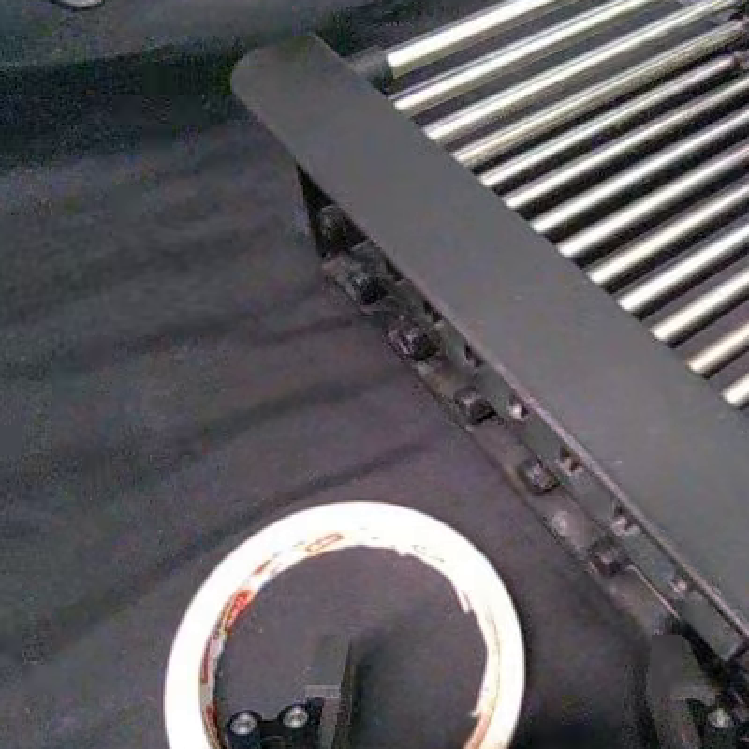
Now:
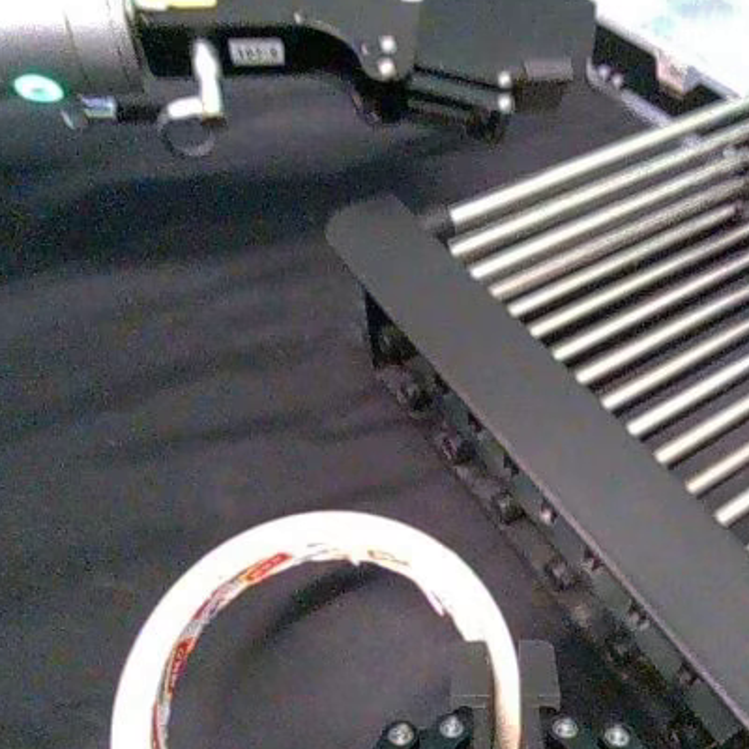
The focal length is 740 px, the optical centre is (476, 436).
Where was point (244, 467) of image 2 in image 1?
[175, 376]
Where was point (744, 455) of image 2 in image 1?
[747, 333]
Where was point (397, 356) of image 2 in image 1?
[343, 242]
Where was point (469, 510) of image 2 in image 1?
[431, 411]
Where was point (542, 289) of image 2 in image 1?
[514, 156]
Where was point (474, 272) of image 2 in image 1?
[430, 133]
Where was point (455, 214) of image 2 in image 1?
[394, 58]
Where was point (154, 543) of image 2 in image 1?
[74, 466]
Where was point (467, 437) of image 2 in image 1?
[425, 328]
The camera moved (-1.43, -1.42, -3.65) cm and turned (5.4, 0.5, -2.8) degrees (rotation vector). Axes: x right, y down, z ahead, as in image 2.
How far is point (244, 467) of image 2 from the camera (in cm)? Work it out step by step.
Same point in image 1: (175, 376)
Lens distortion: small
Corrected for the turn = (175, 376) rotated by (-5.4, -0.5, 2.8) degrees = (170, 431)
Shift in x = 170 - 244 = -74 px
Pixels from centre = 170 - 476 = -306 px
Depth = (focal length * move right - pixels from centre * move ahead) / shift = (740 * (-1.43) - (-306) * (-3.65)) / (-74) = (-1058.2 - 1116.9) / (-74) = -2175.1 / (-74) = 29.4 cm
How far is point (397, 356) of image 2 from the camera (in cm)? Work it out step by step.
Same point in image 1: (343, 242)
Lens distortion: small
Corrected for the turn = (343, 242) rotated by (-5.4, -0.5, 2.8) degrees = (347, 308)
Shift in x = 347 - 397 = -50 px
Pixels from centre = 347 - 476 = -129 px
Depth = (focal length * move right - pixels from centre * move ahead) / shift = (740 * (-1.43) - (-129) * (-3.65)) / (-50) = (-1058.2 - 470.85) / (-50) = -1529.05 / (-50) = 30.6 cm
